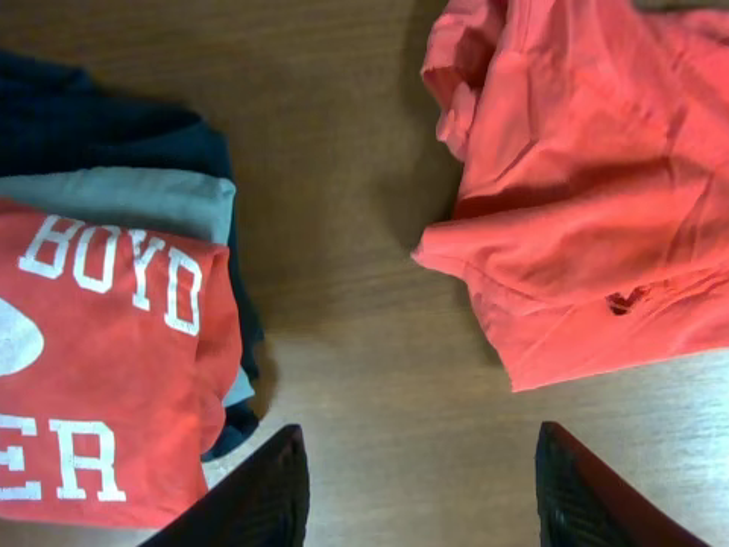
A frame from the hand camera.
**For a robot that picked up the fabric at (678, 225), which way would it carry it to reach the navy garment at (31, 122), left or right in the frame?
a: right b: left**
b: left

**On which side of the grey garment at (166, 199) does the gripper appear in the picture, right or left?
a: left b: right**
b: right

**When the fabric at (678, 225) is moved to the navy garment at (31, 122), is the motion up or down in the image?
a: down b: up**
b: up

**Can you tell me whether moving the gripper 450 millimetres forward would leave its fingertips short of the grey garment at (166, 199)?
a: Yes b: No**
b: No

